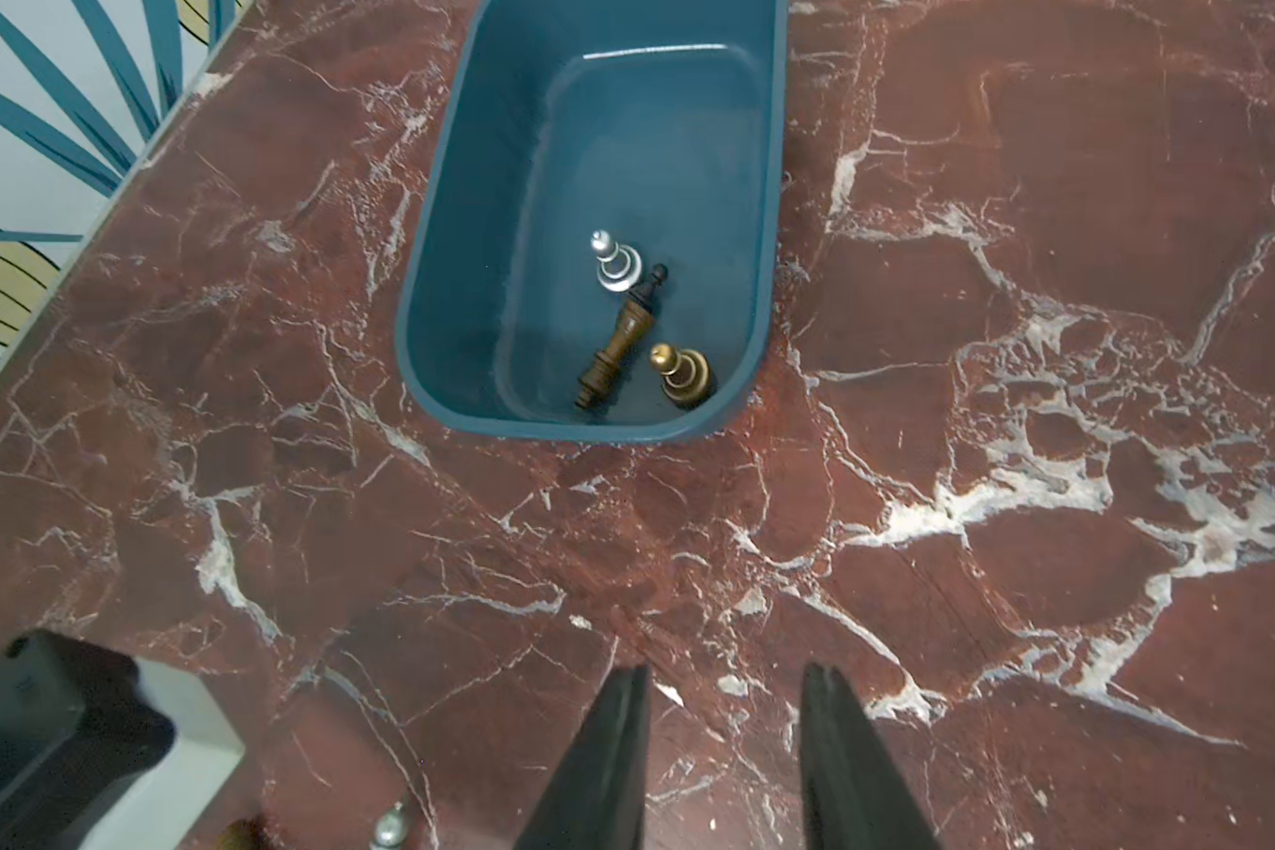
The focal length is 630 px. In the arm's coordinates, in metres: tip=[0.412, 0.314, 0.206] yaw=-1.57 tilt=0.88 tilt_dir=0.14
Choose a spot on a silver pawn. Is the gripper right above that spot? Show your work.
Silver pawn: pixel (619, 263)
Going straight down, the gripper lands at: (791, 654)
Offset right in the image ≈ -0.081 m
Offset up in the image ≈ 0.170 m
Image right, in the arm's axes = (cos(yaw), sin(yaw)) = (cos(-1.57), sin(-1.57)) = (0.001, -1.000)
Image up, in the arm's axes = (-sin(yaw), cos(yaw)) = (1.000, 0.001)
Move = offset right × image right + offset up × image up = -0.081 × (0.001, -1.000) + 0.170 × (1.000, 0.001) = (0.170, 0.081) m
Target = tip + move = (0.412, 0.314) + (0.170, 0.081) = (0.582, 0.395) m
Distance to move = √(0.170² + 0.081²) = 0.188 m
Lined up (within 0.02 m)? 0.188 ≥ 0.02, so no
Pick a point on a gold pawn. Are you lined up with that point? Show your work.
Gold pawn: pixel (681, 364)
Going straight down, the gripper lands at: (791, 654)
Offset right in the image ≈ -0.046 m
Offset up in the image ≈ 0.117 m
Image right, in the arm's axes = (cos(yaw), sin(yaw)) = (cos(-1.57), sin(-1.57)) = (0.001, -1.000)
Image up, in the arm's axes = (-sin(yaw), cos(yaw)) = (1.000, 0.001)
Move = offset right × image right + offset up × image up = -0.046 × (0.001, -1.000) + 0.117 × (1.000, 0.001) = (0.117, 0.046) m
Target = tip + move = (0.412, 0.314) + (0.117, 0.046) = (0.529, 0.360) m
Distance to move = √(0.117² + 0.046²) = 0.126 m
Lined up (within 0.02 m)? 0.126 ≥ 0.02, so no
